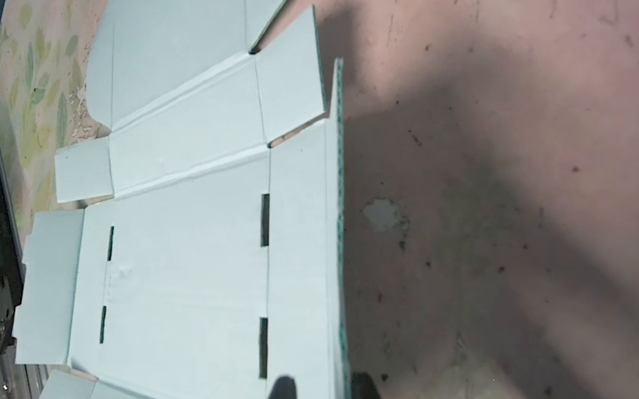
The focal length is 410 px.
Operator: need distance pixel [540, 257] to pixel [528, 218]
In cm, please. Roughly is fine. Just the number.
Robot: 1
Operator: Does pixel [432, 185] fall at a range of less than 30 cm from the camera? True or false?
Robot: true
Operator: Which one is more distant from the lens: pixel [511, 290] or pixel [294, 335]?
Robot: pixel [294, 335]
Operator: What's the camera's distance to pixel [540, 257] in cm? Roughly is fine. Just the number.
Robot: 11
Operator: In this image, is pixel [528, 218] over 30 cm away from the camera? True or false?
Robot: false
